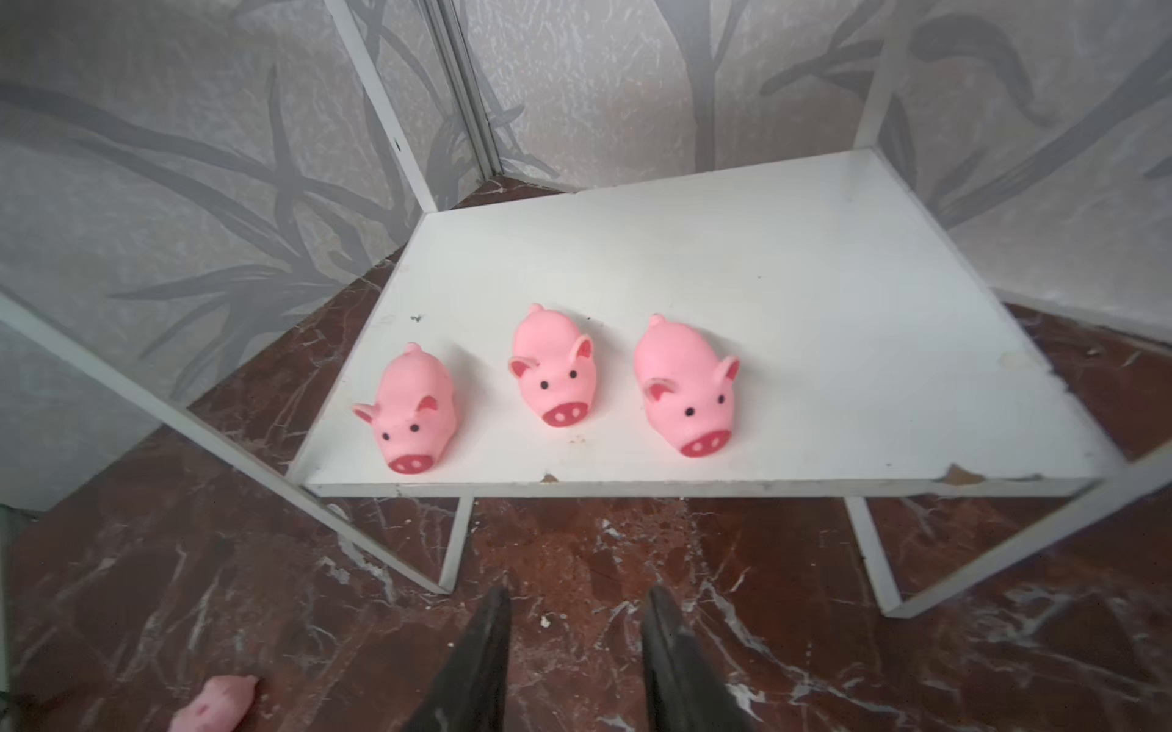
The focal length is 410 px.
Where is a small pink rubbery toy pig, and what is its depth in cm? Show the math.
Pixel: (551, 364)
Endpoints: (542, 419), (564, 315)
Size in the image = sqrt((564 - 542)**2 + (419 - 315)**2) = 106 px
Actual size ~ 4.1 cm
Distance = focal length * actual size / size in the image = 410 * 4.1 / 106 = 15.9 cm
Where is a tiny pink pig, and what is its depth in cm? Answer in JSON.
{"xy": [217, 710], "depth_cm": 25.7}
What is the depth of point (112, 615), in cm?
34.0
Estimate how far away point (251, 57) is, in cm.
46.6
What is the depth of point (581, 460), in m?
0.156
